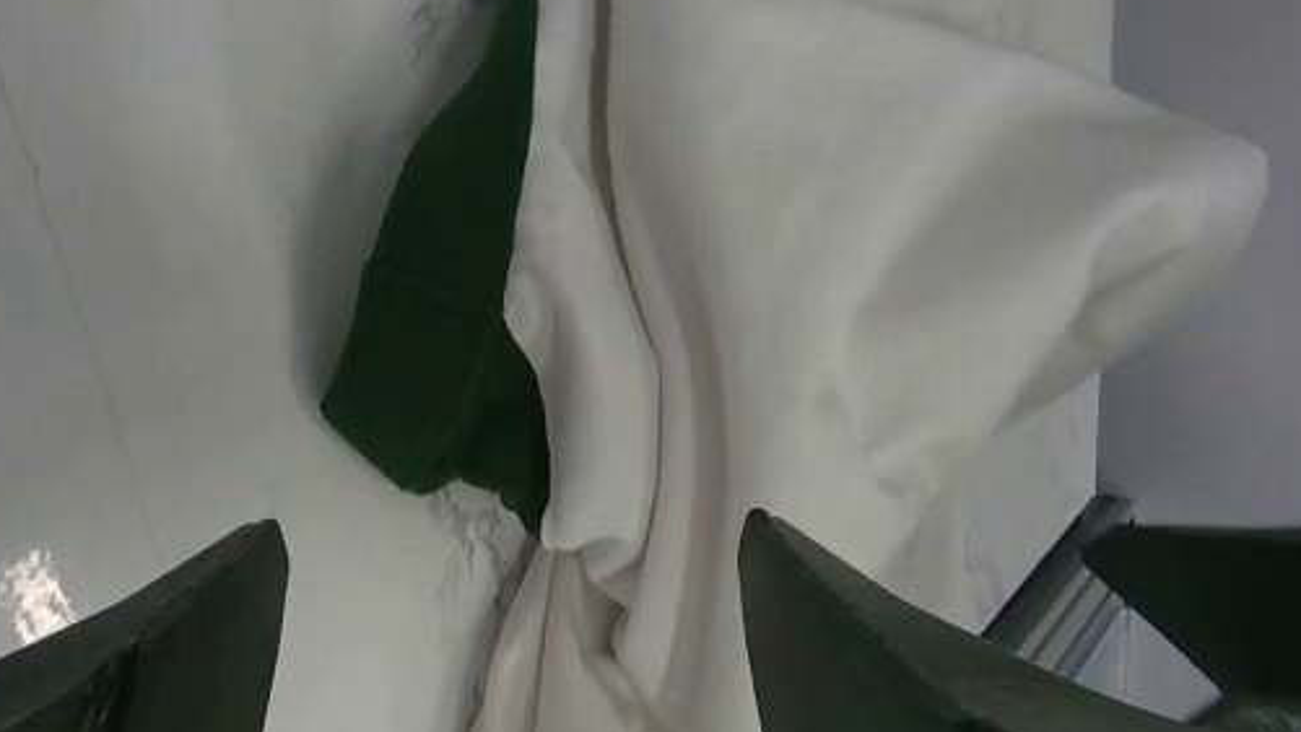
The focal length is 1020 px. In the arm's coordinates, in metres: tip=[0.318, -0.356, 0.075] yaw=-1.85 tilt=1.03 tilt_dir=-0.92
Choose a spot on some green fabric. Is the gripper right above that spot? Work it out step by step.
Green fabric: at (432, 395)
Spot straight below the gripper: (277, 489)
Offset right in the picture ≈ 0.020 m
Offset up in the picture ≈ 0.018 m
Picture right, in the arm's axes = (cos(yaw), sin(yaw)) = (cos(-1.85), sin(-1.85)) = (-0.276, -0.961)
Picture up, in the arm's axes = (-sin(yaw), cos(yaw)) = (0.961, -0.276)
Move = offset right * picture right + offset up * picture up = 0.020 * (-0.276, -0.961) + 0.018 * (0.961, -0.276) = (0.012, -0.024) m
Goal = tip + move = (0.318, -0.356) + (0.012, -0.024) = (0.330, -0.380) m
Distance to move = sqrt(0.012^2 + (-0.024)^2) = 0.027 m
Lined up (within 0.02 m)? 0.027 >= 0.02, so no
